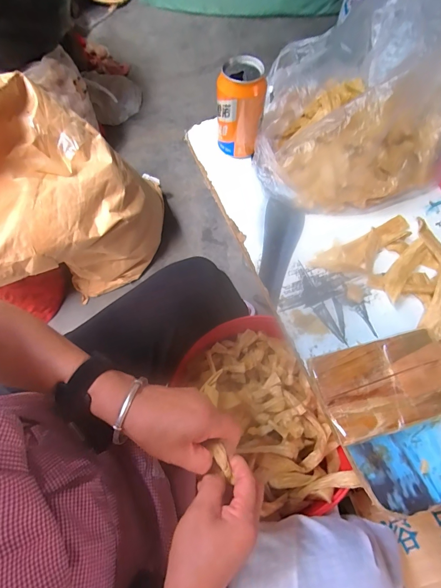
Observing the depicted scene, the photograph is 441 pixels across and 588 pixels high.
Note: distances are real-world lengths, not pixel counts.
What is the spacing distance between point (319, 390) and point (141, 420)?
17.9 cm

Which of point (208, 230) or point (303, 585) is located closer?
point (303, 585)

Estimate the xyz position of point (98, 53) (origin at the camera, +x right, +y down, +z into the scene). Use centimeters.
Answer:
(-62.4, -122.3, 162.9)

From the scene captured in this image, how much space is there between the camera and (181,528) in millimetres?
270

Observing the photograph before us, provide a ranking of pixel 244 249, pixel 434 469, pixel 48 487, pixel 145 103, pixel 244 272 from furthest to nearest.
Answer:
1. pixel 145 103
2. pixel 244 272
3. pixel 244 249
4. pixel 434 469
5. pixel 48 487

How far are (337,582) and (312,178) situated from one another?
0.47m

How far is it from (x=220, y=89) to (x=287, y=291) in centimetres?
27.5

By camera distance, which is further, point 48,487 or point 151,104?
point 151,104

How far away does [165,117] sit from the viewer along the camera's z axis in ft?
4.38

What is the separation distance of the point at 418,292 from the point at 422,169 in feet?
0.58

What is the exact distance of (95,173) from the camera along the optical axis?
70.7 centimetres

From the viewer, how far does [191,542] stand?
261 millimetres

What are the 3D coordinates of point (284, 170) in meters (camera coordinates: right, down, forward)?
(0.092, -0.179, 0.464)

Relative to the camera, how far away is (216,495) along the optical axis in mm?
290

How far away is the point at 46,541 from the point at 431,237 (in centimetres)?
51.6

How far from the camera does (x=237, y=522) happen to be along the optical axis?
0.885 ft

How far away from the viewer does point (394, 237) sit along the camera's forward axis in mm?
421

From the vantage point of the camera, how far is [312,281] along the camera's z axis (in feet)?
1.33

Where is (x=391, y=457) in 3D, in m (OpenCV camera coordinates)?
(0.172, 0.164, 0.320)

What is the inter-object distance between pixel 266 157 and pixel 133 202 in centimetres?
42.2

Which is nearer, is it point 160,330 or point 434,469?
point 434,469

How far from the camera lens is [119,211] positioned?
2.417 ft

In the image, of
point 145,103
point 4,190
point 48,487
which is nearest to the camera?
point 48,487
